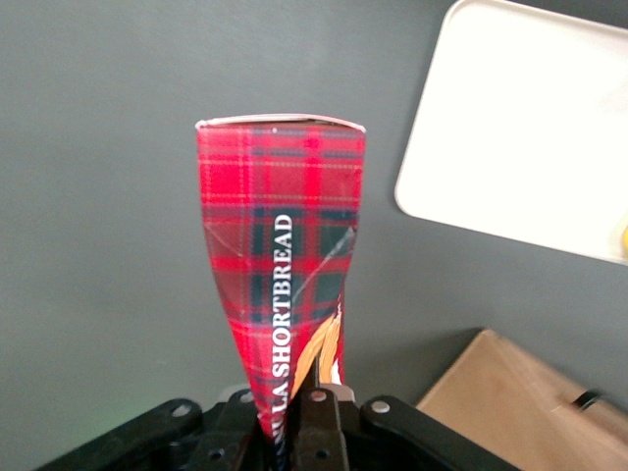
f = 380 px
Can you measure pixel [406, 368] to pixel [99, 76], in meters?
0.590 m

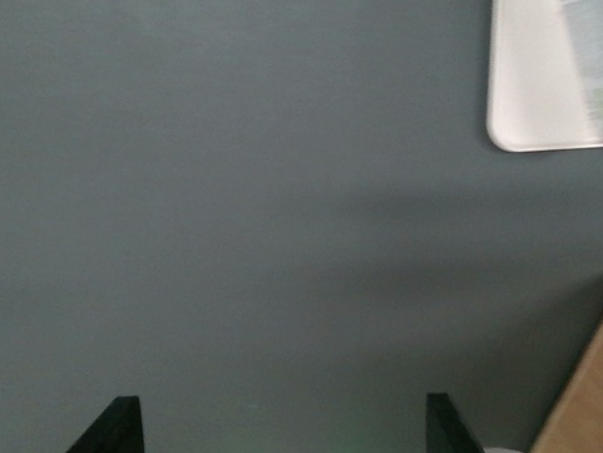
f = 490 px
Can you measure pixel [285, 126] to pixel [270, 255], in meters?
0.149 m

